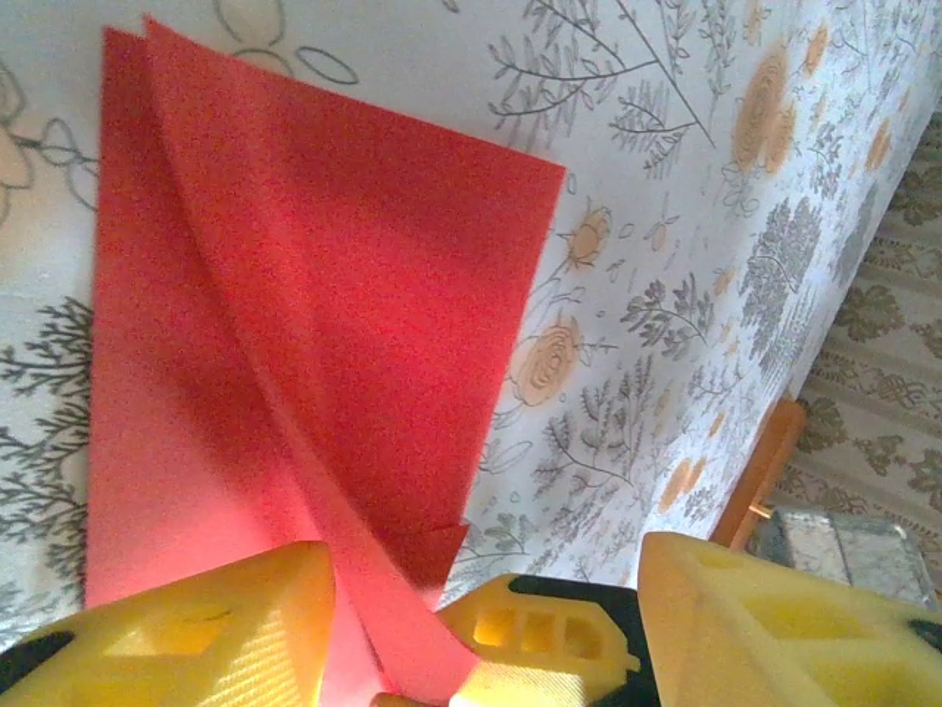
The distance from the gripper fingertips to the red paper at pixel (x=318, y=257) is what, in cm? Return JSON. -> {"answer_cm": 5.8}
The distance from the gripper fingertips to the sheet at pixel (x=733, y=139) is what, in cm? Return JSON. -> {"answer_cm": 19.4}
